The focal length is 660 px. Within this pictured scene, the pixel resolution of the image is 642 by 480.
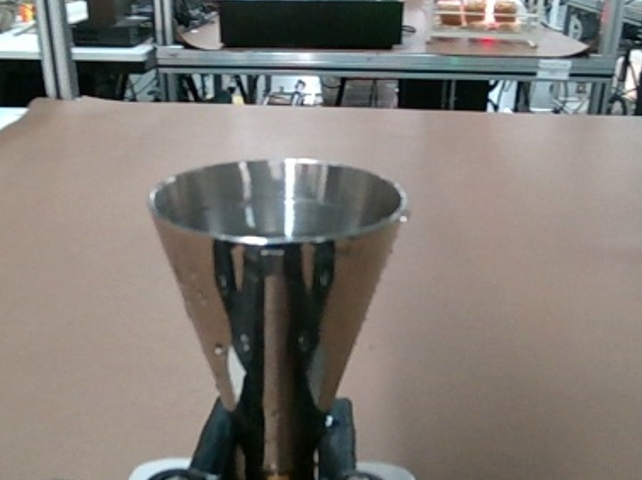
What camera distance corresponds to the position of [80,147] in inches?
36.02

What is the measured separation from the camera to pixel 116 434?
404 millimetres

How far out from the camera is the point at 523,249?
643 mm

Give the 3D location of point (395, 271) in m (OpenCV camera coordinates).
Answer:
(0.068, 0.028, 0.599)

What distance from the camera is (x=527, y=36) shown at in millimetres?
1855

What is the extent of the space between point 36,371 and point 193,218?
382 mm

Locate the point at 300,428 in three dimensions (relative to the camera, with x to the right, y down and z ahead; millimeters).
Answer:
(-4, 35, 125)

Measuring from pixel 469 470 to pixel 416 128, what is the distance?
71.6 centimetres

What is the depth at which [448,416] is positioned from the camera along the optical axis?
16.71 inches

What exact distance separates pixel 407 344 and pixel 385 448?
0.112 m

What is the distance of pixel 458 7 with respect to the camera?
6.112 ft

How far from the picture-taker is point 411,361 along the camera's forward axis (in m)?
0.477

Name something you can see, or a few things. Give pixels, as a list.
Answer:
- jigger (280, 240)

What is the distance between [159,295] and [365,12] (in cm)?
129.8

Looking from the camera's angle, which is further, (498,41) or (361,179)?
(498,41)

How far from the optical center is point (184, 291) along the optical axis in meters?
0.115

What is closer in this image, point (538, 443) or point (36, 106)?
point (538, 443)
